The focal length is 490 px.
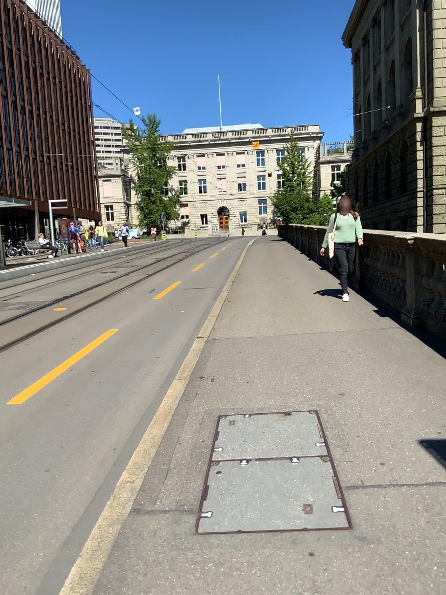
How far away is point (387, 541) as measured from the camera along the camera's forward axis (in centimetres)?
210

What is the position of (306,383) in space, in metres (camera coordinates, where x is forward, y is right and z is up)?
(4.17, 0.70, -0.74)

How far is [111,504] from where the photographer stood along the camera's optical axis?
2.59 metres

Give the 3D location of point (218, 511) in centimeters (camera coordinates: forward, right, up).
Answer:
(242, -3, -105)

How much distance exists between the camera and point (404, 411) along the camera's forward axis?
344 centimetres

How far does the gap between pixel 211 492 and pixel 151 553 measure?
0.53 meters

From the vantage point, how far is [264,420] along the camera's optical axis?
136 inches

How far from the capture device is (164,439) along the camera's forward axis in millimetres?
3398

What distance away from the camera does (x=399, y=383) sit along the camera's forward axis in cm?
404

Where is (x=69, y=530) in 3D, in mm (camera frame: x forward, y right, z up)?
(2514, -784, -1190)

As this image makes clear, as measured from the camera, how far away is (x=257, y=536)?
2203 millimetres

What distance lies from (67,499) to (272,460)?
1.19 metres

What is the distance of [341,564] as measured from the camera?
199 centimetres

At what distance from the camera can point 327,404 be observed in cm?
367

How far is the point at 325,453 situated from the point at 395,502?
592mm
